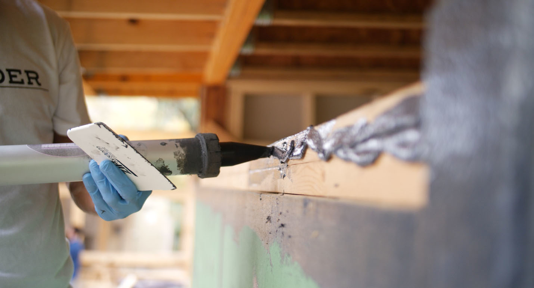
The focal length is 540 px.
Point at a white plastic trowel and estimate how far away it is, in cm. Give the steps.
Pixel: (119, 155)
Edges: (73, 127), (171, 189)
Size in pixels = sqrt((171 - 73)**2 + (189 - 127)**2) = 116 px
Physical size ~ 14.7 cm
Distance = focal length * physical size / size in pixels = 540 * 14.7 / 116 = 68.4 cm
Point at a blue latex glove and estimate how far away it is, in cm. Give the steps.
Pixel: (112, 191)
Edges: (89, 168), (134, 212)
Size in pixels = sqrt((134 - 89)**2 + (212 - 168)**2) = 63 px
Physical size ~ 9.2 cm
Distance = focal length * physical size / size in pixels = 540 * 9.2 / 63 = 78.9 cm
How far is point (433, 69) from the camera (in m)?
0.42
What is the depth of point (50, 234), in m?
0.93
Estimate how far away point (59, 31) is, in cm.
97.5
